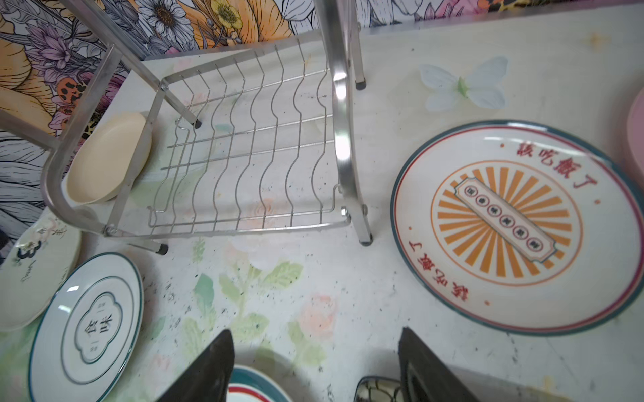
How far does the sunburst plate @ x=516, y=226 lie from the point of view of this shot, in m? 0.221 meters.
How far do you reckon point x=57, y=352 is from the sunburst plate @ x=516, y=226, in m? 0.629 meters.
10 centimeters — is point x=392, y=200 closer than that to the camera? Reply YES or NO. NO.
